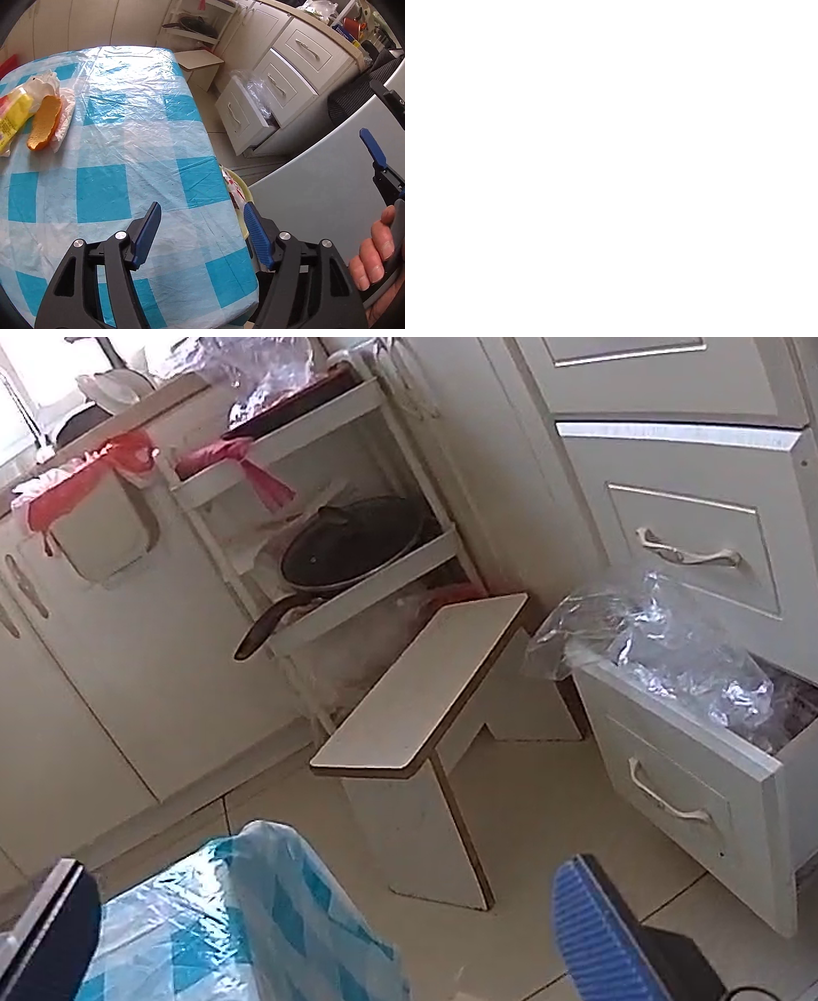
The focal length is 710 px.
Which of these two is further from the camera: the spot at (311, 617), the spot at (256, 810)? the spot at (256, 810)
Can you tell how far the spot at (639, 363) is from the camera? Use m. 0.495 m
Pick the nearer of the spot at (161, 890) and the spot at (366, 519). the spot at (161, 890)
